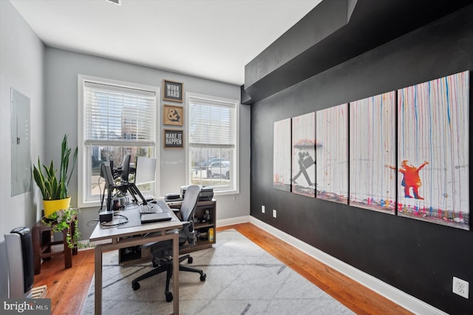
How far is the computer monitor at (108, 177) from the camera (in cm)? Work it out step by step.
Edge pixels: (103, 162), (111, 189)
Physical span: about 26.4 cm
Span in pixels = sqrt((111 - 103)^2 + (189 - 162)^2) = 28 px
Focal length: about 200 px
Distance from the camera = focal length * physical span / span in pixels = 200 * 26.4 / 28 = 188.6 cm
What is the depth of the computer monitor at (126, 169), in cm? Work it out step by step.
Edge pixels: (127, 155), (125, 182)
Physical span: about 28.4 cm
Span in pixels = sqrt((127 - 125)^2 + (182 - 155)^2) = 27 px
Distance from the camera = focal length * physical span / span in pixels = 200 * 28.4 / 27 = 210.4 cm
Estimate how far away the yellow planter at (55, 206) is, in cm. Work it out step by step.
Edge pixels: (43, 209), (70, 205)
Physical span: about 31.9 cm
Span in pixels = sqrt((70 - 43)^2 + (209 - 205)^2) = 27 px
Distance from the camera = focal length * physical span / span in pixels = 200 * 31.9 / 27 = 236.3 cm
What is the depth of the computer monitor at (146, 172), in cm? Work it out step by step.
Edge pixels: (144, 156), (144, 184)
Physical span: about 32.3 cm
Span in pixels = 184 - 156 = 28 px
Distance from the camera = focal length * physical span / span in pixels = 200 * 32.3 / 28 = 230.7 cm
